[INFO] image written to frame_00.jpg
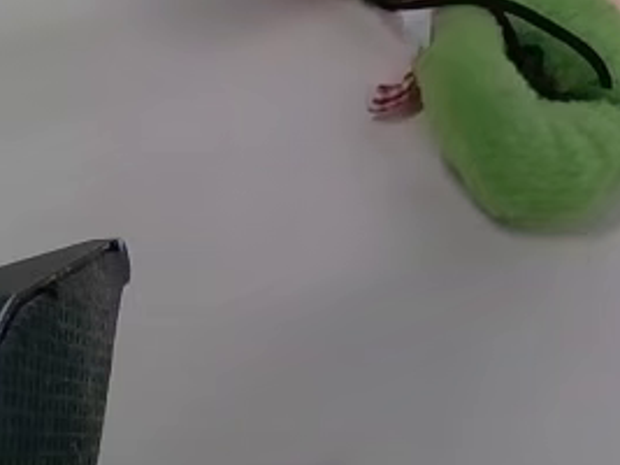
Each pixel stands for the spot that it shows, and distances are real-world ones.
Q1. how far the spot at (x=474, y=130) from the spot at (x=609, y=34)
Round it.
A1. Approximately 5 centimeters.

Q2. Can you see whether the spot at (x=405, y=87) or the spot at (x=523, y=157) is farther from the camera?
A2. My answer is the spot at (x=405, y=87).

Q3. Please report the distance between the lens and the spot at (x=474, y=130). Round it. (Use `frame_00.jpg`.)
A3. It's about 19 centimeters away.

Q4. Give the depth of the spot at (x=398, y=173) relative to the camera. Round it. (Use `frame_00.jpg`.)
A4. 20 centimeters, roughly.

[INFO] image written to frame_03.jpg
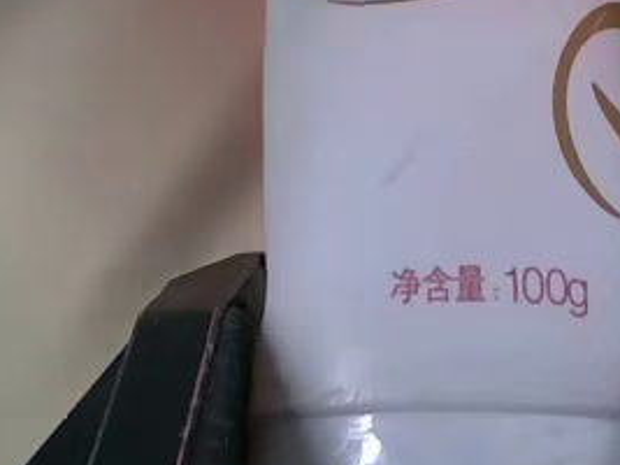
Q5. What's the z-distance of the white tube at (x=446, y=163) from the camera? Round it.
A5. 8 centimeters or so.

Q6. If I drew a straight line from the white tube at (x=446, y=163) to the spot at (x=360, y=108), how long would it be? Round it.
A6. It comes to 1 centimeter.

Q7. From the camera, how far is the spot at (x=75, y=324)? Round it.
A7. Approximately 15 centimeters.

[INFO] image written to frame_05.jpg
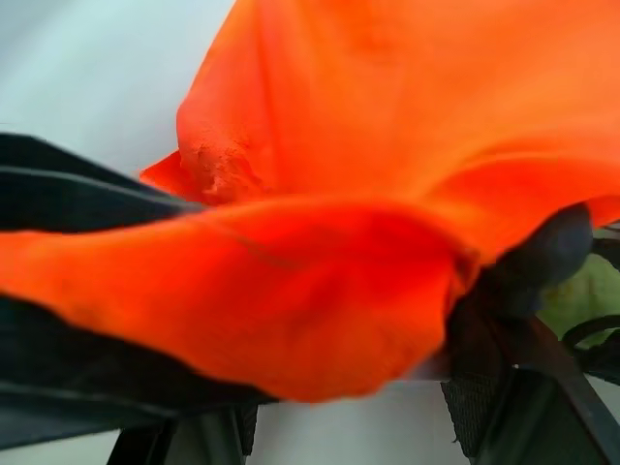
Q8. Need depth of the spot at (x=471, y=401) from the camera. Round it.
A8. Roughly 7 centimeters from the viewpoint.

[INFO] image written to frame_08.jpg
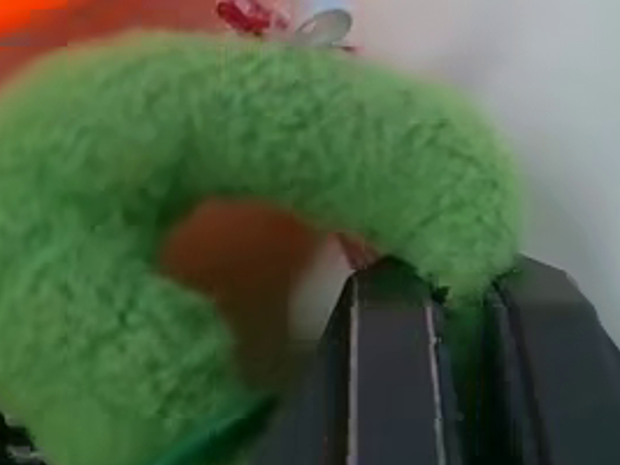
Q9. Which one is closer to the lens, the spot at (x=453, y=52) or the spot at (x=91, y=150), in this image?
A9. The spot at (x=91, y=150) is closer.

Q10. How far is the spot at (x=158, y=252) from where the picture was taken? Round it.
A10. 9 centimeters from the camera.

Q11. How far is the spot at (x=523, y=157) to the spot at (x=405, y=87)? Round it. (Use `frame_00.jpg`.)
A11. My estimate is 4 centimeters.

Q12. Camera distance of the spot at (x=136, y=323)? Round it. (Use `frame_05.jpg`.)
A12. About 6 centimeters.

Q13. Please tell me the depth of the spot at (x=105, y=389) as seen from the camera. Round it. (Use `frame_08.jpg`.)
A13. The spot at (x=105, y=389) sits about 8 centimeters away.

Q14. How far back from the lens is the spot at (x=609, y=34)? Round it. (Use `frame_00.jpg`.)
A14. 21 centimeters, roughly.

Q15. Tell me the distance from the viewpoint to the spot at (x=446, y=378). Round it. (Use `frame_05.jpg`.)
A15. The spot at (x=446, y=378) sits about 7 centimeters away.

